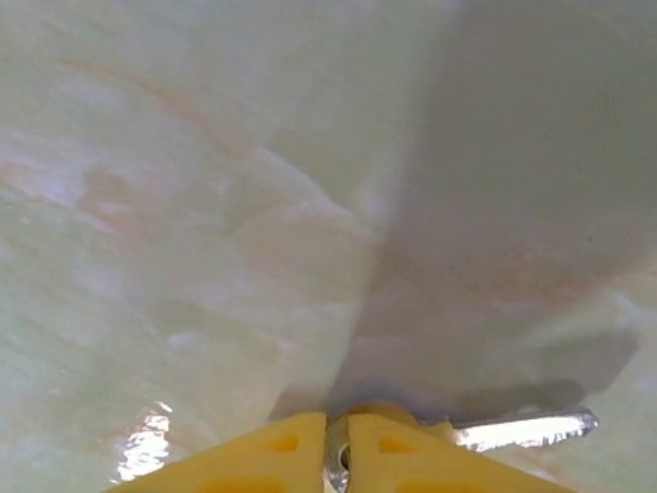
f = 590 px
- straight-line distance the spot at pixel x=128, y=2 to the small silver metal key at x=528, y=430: 3.6 in
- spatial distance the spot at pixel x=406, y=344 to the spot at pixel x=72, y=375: 2.1 in
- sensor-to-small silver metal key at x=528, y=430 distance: 3.8 in
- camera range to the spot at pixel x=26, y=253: 3.6 in
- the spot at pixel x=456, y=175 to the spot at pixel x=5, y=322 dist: 2.9 in
